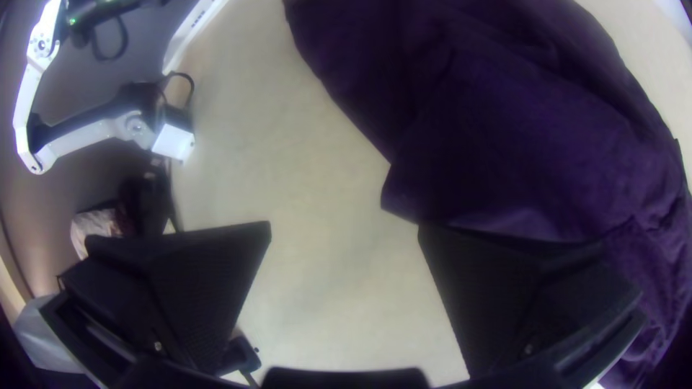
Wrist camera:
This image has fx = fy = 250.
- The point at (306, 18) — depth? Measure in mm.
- 233 millimeters.
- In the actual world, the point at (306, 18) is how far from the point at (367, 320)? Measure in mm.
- 297 millimeters.
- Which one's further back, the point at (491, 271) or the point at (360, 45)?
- The point at (360, 45).
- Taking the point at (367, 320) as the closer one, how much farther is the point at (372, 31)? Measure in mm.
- 28 millimeters.
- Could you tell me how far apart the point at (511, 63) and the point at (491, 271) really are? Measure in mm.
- 144 millimeters.
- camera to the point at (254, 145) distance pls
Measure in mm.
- 264 millimeters.
